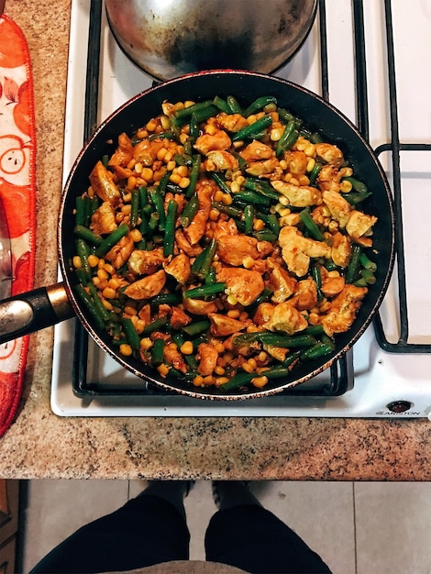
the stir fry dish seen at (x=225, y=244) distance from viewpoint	29 in
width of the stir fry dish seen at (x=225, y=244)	10 in
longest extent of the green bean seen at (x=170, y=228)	2 in
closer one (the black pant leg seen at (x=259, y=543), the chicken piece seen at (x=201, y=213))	the chicken piece
